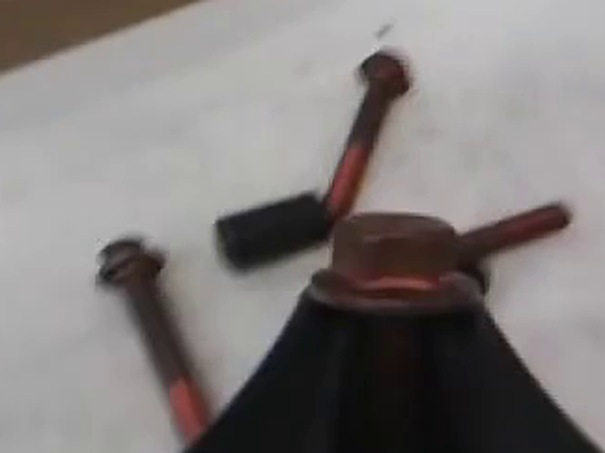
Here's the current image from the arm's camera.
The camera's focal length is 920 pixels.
**Let me know the depth of the spot at pixel (111,0). Report lengths in centimetres. Digits only.**
33.6

**What's the z-distance of the spot at pixel (564,205) from the camera? Report lengths in centimetres. Digits only.**
31.2

**How far is the spot at pixel (450,386) from me, looking through this camera? Report lengths in centimetres. Digits only.**
9.4

